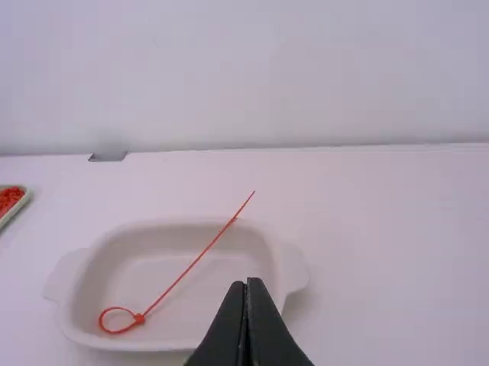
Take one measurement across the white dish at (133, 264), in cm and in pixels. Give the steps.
Actual size ≈ 23.5 cm
Opposite edges: (46, 297), (307, 274)
Size in pixels = √((307 - 46)² + (297 - 274)²) = 262 px
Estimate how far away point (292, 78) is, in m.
0.528
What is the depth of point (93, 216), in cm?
41.1
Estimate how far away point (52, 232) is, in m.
0.386
